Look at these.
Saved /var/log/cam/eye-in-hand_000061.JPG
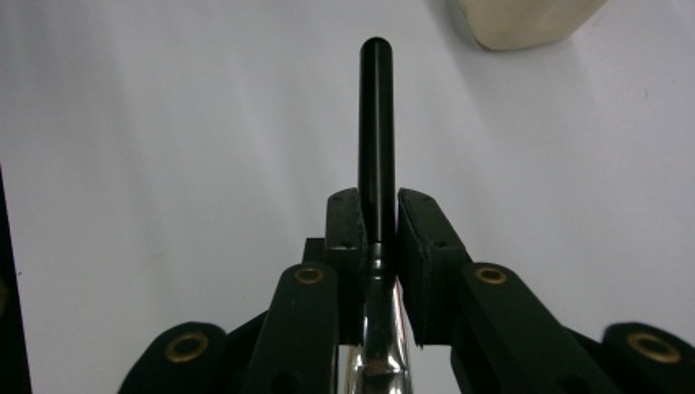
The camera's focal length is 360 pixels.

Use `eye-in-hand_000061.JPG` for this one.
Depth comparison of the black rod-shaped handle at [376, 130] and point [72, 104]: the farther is point [72, 104].
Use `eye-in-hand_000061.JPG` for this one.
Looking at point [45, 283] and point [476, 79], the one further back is point [476, 79].
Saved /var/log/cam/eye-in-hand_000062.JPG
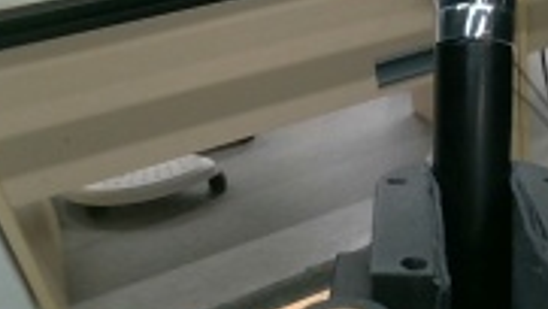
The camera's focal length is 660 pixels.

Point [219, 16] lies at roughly 53 inches from the camera.
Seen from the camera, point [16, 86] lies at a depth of 51 inches.
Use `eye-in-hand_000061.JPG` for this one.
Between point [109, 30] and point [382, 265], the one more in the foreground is point [382, 265].
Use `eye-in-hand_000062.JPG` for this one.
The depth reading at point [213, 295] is 61 inches.
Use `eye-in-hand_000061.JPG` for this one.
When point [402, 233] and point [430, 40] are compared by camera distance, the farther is point [430, 40].
